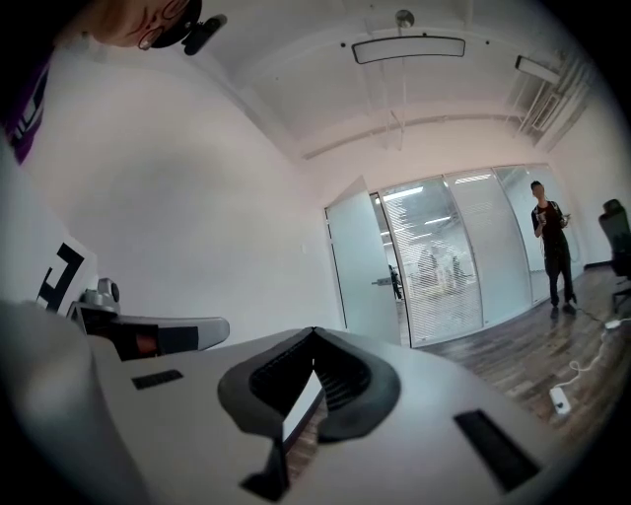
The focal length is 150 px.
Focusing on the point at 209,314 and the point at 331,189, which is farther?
the point at 331,189

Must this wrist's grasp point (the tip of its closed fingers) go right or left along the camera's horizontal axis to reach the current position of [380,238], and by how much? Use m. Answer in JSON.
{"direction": "right", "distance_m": 0.693}

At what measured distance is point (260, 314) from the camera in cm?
73.7

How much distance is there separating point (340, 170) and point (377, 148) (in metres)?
0.748

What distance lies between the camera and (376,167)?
208.9 centimetres

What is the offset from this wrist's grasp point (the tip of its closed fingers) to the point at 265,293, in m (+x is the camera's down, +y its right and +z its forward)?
(0.179, -0.273, 0.704)

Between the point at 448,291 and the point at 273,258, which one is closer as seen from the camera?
the point at 273,258

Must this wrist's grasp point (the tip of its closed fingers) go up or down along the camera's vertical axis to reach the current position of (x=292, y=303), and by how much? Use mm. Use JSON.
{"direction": "down", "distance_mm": 313}

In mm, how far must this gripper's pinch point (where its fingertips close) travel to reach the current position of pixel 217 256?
620

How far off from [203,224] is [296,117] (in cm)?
215.1

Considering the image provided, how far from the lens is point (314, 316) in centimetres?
129.8

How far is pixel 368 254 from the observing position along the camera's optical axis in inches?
64.45

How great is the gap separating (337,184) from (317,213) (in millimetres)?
652

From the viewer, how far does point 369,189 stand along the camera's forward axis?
2.093 m

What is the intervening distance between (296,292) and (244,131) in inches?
50.58

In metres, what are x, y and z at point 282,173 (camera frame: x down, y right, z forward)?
(-0.774, -0.314, 1.326)

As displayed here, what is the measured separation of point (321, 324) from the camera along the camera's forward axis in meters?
1.403

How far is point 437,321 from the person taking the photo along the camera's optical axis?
1.516 meters

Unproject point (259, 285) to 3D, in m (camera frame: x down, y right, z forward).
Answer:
(0.181, -0.303, 0.782)

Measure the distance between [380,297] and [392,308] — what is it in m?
0.182

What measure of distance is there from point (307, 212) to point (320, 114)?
1536mm

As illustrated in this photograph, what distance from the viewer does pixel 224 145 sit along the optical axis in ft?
2.224

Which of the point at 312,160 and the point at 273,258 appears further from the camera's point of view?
the point at 312,160

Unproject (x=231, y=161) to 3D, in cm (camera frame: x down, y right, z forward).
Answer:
(-53.8, -49.1, 72.6)

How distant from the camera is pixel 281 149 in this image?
4.613 ft

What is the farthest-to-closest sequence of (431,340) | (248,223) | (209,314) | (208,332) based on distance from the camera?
(431,340) → (248,223) → (209,314) → (208,332)

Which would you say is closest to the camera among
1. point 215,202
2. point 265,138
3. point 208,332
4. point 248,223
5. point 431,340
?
point 208,332
